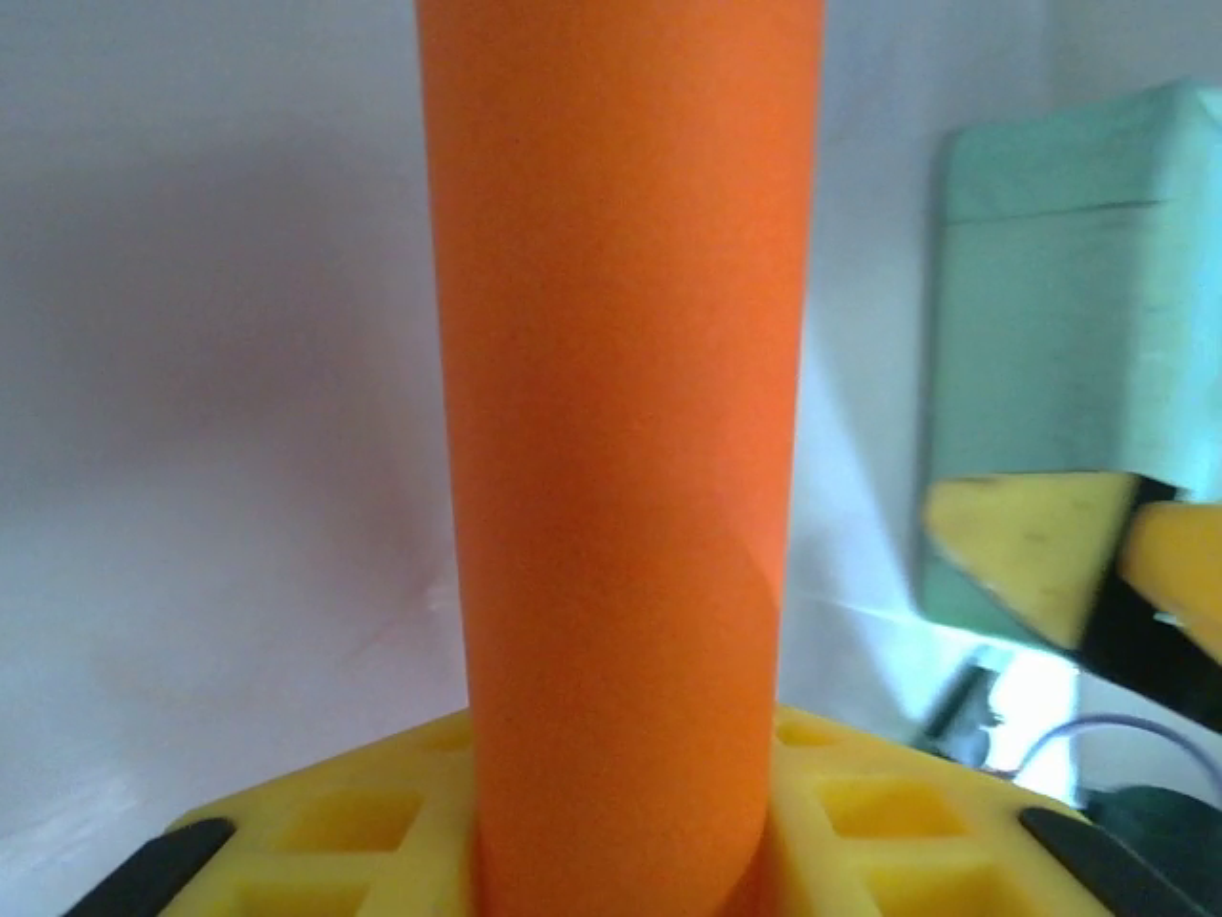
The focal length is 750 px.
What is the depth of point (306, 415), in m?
0.148
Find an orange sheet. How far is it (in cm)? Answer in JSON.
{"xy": [621, 148], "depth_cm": 4.1}
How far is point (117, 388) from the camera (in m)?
0.125
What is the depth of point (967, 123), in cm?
35.8
